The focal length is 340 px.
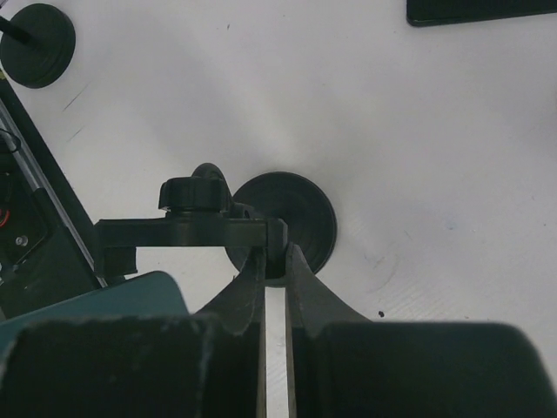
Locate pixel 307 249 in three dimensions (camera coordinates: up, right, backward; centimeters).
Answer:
(-3.4, 2.7, -32.2)

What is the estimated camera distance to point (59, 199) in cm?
42.5

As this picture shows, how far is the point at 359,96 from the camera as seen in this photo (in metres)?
0.335

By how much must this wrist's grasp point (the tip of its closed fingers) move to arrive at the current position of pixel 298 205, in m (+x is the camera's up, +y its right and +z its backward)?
(0.025, 0.020, -0.177)

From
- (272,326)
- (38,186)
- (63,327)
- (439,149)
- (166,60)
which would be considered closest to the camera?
(63,327)

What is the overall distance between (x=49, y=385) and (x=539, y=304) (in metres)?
0.346

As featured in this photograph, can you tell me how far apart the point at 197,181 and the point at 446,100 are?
0.275 meters

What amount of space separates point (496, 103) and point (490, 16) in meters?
0.079

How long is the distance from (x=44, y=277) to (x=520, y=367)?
495 mm

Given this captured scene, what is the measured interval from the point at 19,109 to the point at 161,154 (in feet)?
0.804

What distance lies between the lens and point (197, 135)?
37.9 cm

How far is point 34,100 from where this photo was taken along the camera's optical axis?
0.453 meters

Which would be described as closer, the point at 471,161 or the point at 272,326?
the point at 471,161

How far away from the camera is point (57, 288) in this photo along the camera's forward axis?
15.96 inches

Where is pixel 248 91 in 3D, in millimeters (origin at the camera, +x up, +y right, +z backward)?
(133, -34, -368)

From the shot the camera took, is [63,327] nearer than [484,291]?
Yes

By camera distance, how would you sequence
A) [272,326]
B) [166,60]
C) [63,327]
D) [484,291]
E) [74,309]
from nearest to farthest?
[63,327] < [74,309] < [484,291] < [272,326] < [166,60]

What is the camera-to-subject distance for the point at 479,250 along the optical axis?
0.962 ft

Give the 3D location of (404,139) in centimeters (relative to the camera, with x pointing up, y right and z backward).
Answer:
(7.0, 11.8, -31.9)

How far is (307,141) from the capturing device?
13.56 inches

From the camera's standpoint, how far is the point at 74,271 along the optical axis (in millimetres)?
402

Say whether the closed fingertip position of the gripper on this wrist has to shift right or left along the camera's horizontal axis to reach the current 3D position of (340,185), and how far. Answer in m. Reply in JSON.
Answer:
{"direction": "right", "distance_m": 0.061}

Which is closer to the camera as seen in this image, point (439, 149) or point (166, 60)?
point (439, 149)

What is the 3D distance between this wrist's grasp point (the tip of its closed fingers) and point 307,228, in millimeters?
176

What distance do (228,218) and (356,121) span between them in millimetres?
235

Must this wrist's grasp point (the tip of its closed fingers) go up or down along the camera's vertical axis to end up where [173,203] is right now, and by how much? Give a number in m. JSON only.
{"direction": "up", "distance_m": 0.022}

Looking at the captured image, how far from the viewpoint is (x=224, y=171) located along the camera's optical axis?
1.200 feet
